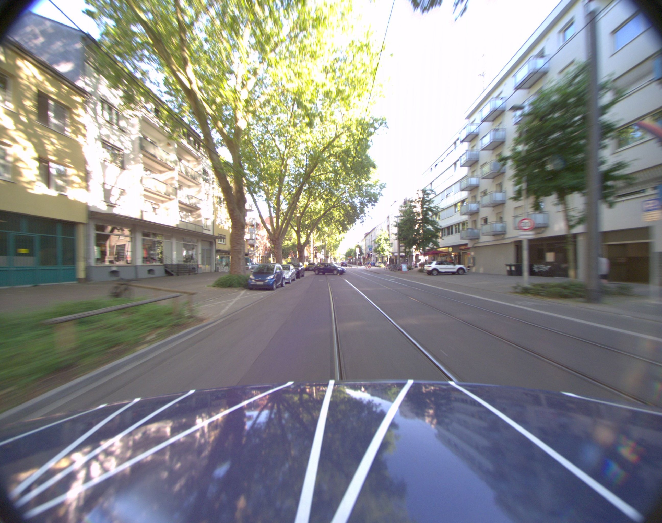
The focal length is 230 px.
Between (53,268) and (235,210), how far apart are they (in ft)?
37.8

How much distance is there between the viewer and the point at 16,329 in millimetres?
4458

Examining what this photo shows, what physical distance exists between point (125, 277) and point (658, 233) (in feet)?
107

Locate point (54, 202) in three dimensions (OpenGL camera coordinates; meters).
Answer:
(-16.24, 3.57, -13.58)

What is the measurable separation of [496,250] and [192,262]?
32704 mm

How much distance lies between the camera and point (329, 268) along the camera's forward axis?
2667cm

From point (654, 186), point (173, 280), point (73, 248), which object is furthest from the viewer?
point (173, 280)

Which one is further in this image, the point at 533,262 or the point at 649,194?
the point at 533,262

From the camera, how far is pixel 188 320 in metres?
6.30

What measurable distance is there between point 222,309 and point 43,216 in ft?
45.1

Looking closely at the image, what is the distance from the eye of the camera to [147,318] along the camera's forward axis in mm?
5759

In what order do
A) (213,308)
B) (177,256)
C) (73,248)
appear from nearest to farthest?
(213,308) < (73,248) < (177,256)

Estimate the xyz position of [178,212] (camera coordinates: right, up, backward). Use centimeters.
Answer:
(-1716, 579, -2596)

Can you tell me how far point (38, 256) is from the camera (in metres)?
13.2

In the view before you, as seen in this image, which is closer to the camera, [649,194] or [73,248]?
[649,194]

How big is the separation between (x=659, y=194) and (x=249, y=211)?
46043 millimetres

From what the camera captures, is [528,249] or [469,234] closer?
[528,249]

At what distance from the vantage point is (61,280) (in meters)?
14.2

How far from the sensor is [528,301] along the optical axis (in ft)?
31.6

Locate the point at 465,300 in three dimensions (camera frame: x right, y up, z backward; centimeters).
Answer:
(554, -151, -966)

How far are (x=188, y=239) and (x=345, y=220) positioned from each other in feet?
88.4

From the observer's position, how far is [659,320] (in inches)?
247

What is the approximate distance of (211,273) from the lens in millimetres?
27366
